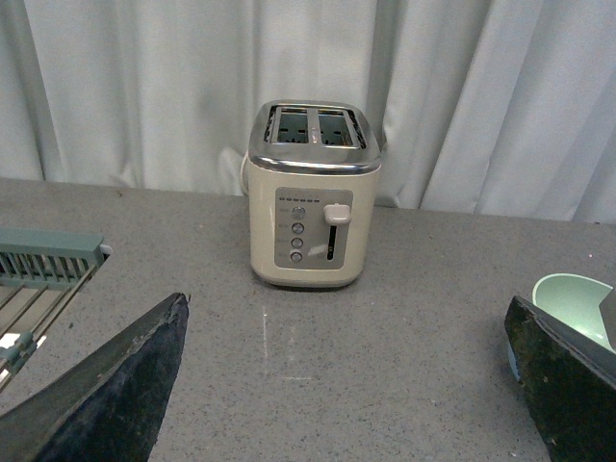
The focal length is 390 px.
Input: What distance is there between the surface at (255, 145) and the green rack at (42, 265)? Use inches.
Output: 15.7 in
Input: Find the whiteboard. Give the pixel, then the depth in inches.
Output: I can't tell, because I don't see any whiteboard.
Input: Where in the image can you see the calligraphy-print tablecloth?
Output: No calligraphy-print tablecloth in view, so I can't say.
